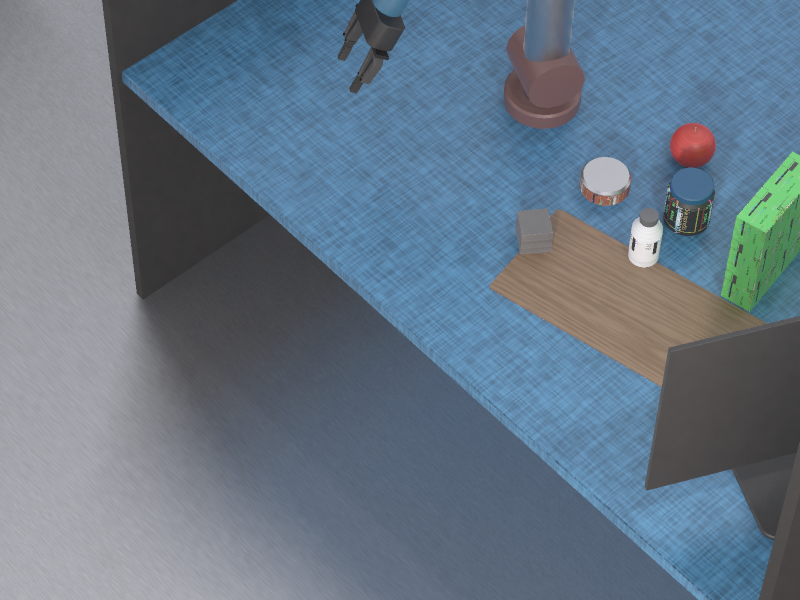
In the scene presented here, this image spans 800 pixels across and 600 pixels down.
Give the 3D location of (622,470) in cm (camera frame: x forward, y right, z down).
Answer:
(374.0, 34.3, 26.3)

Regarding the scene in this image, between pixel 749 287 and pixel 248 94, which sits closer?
pixel 749 287

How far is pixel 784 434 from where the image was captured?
358.5cm

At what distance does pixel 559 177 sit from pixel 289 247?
88.1 cm

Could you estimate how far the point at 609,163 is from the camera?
407.0 cm

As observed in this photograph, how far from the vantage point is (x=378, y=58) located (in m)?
3.890

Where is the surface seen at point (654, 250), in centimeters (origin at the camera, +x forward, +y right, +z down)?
(395.0, 41.4, -8.1)

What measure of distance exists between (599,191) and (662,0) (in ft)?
1.630

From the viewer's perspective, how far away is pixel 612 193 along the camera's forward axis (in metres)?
4.033

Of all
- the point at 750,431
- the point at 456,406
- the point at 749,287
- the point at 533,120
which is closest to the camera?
the point at 750,431

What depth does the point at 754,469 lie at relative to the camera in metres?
3.733

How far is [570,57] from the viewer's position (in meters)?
4.078

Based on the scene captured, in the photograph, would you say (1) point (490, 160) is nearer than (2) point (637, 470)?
No

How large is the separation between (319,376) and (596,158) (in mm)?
831

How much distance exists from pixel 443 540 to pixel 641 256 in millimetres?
752

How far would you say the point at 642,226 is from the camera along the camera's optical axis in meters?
3.917

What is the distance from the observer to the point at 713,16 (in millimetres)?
4328
